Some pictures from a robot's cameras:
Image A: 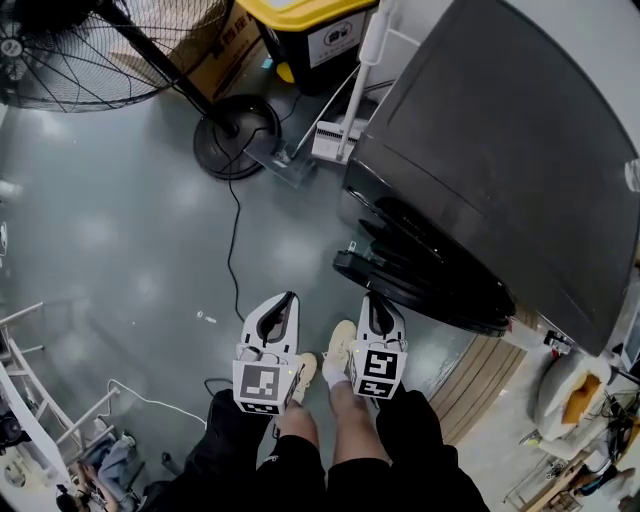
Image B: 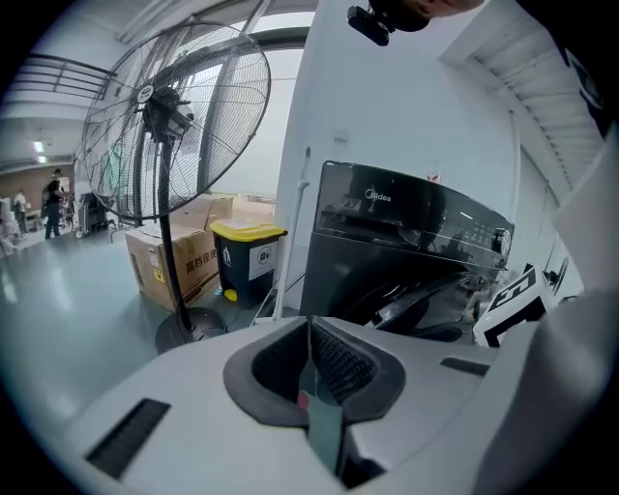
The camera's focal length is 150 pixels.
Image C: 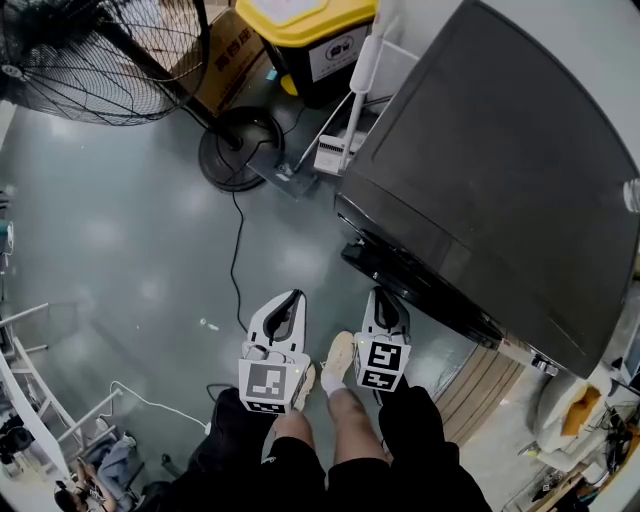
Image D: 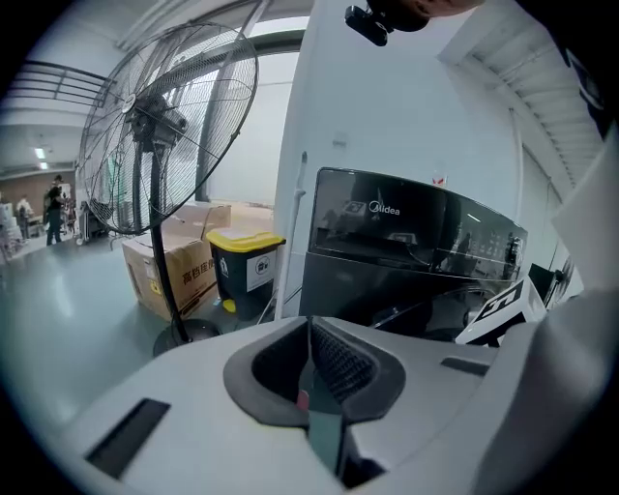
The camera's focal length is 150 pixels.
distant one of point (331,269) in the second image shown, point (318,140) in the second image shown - point (318,140) in the second image shown
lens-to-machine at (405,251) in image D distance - 20.4cm
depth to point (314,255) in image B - 29.1cm
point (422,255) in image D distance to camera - 19.9cm
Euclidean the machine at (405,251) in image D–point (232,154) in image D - 166.4cm
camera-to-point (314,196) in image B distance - 99.5cm
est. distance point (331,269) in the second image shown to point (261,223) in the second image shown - 81.8cm
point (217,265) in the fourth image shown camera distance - 88.2cm
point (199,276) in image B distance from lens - 94.6cm
